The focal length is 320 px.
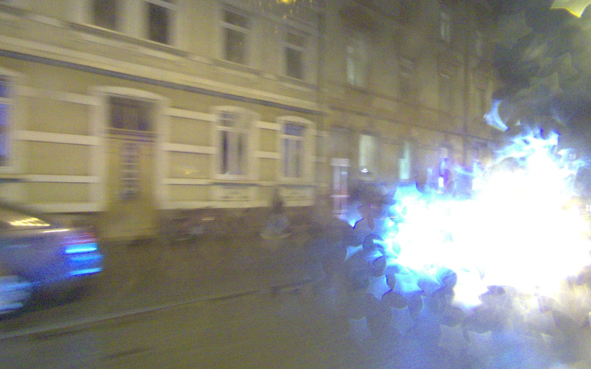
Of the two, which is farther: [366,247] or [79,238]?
[366,247]

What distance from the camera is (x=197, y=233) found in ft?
30.4

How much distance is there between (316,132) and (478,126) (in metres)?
12.5

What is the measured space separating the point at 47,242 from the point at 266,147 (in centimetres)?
743

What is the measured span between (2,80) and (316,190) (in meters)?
9.17

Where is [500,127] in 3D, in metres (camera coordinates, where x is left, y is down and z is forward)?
(-12.71, -3.39, 19.61)

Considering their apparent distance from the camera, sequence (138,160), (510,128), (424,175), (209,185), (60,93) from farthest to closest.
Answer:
(510,128) → (424,175) → (209,185) → (138,160) → (60,93)

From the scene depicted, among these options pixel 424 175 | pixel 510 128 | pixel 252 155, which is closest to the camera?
pixel 252 155

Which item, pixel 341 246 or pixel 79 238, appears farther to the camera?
pixel 341 246

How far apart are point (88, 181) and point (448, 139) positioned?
1674 centimetres

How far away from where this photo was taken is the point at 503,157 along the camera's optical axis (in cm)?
6623

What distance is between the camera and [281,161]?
11.3 meters

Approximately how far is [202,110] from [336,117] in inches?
214

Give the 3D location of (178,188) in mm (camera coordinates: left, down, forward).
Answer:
(3399, 126, 9196)

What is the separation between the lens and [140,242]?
8433 millimetres

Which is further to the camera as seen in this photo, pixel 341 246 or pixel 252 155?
pixel 252 155

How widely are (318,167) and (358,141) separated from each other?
2539 mm

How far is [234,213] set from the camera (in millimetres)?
10054

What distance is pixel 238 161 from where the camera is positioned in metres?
11.2

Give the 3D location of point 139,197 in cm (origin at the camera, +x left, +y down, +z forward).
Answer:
(433, 34, 884)

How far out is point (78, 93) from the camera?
788 centimetres

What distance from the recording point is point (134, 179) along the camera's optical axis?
28.8 feet

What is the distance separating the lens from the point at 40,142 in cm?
742
